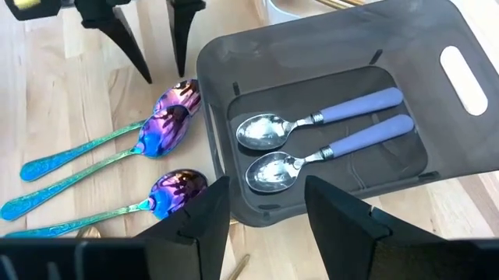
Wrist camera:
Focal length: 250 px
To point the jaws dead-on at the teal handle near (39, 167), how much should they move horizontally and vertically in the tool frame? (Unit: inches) To center the teal handle near (39, 167) on the tool axis, the gripper moves 8.6 inches to the left and 2.2 inches down.
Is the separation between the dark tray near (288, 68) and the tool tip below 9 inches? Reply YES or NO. YES
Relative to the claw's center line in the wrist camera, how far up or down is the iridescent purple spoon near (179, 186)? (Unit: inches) Move 2.2 inches down.
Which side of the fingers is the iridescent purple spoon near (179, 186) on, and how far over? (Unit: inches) 2.7 inches to the left.
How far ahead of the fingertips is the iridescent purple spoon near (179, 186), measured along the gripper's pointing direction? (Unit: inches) The iridescent purple spoon near (179, 186) is 3.7 inches ahead.
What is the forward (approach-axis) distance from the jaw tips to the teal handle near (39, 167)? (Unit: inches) Around 5.0 inches forward.
